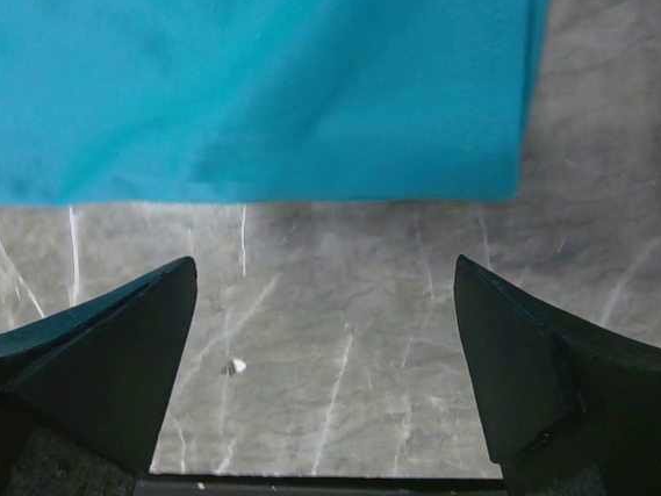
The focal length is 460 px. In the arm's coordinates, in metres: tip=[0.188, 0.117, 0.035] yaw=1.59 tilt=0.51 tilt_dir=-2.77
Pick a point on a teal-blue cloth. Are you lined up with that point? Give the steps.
Teal-blue cloth: at (135, 69)
Where the gripper would land: (339, 236)
Offset right in the picture ≈ -0.072 m
Offset up in the picture ≈ 0.060 m
Picture right, in the arm's axes = (cos(yaw), sin(yaw)) = (cos(1.59), sin(1.59)) = (-0.019, 1.000)
Picture up, in the arm's axes = (-sin(yaw), cos(yaw)) = (-1.000, -0.019)
Move = offset right × picture right + offset up × picture up = -0.072 × (-0.019, 1.000) + 0.060 × (-1.000, -0.019) = (-0.059, -0.073) m
New position = tip + move = (0.188, 0.117) + (-0.059, -0.073) = (0.129, 0.044) m
Length of the move = √((-0.059)² + (-0.073)²) = 0.094 m
Lined up (within 0.02 m)? 0.094 ≥ 0.02, so no
